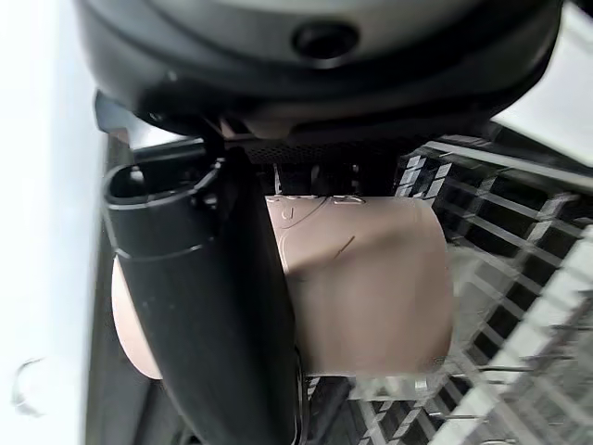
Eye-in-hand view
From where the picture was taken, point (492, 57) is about 0.046 meters away.
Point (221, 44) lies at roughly 0.043 meters from the camera.
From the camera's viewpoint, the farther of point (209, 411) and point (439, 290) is point (439, 290).
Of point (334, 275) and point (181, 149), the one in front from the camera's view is point (181, 149).
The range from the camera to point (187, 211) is 0.054 meters.
